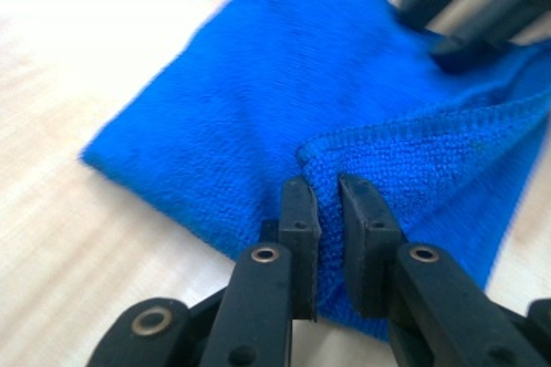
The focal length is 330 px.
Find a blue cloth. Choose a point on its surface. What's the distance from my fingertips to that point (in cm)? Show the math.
Where the fingertips would meet: pixel (318, 205), depth: about 11.4 cm
Blue cloth: pixel (303, 89), depth: about 13.4 cm
Ahead = object depth - fingertip depth = 13.4 - 11.4 = 2.0 cm
Right of the fingertips: about -0.4 cm
Down from the fingertips: about -4.6 cm
Total distance = sqrt(ahead^2 + right^2 + down^2) = sqrt(2.0^2 + (-0.4)^2 + (-4.6)^2) = 5.0 cm
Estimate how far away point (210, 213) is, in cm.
9.8
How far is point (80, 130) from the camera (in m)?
0.146
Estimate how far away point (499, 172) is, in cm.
11.8
